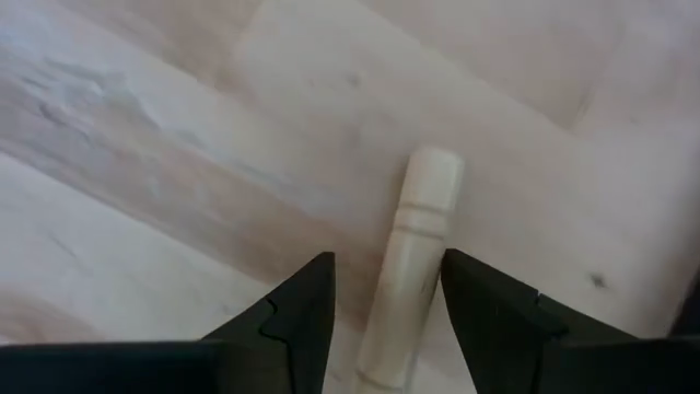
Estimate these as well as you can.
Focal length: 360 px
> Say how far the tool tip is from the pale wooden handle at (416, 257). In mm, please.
about 13mm
